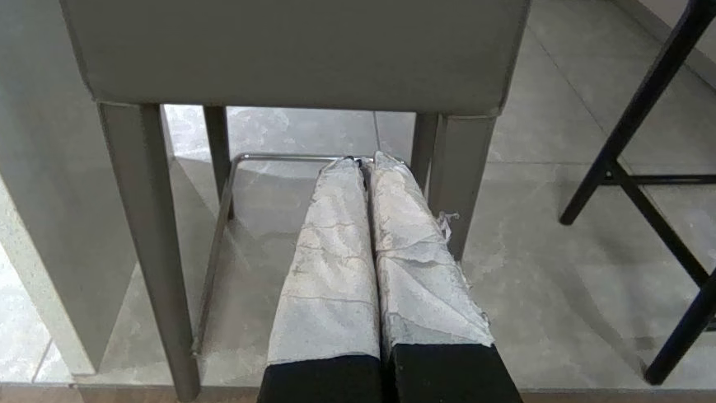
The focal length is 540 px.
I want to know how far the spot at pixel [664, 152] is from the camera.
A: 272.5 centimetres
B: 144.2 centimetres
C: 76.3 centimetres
B
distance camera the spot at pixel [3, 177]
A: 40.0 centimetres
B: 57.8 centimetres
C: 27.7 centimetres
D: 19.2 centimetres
B
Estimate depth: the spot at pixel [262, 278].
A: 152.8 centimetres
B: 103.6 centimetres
B
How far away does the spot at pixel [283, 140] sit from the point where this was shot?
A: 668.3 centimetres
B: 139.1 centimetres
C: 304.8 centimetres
B
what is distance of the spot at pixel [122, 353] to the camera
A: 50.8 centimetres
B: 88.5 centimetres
B
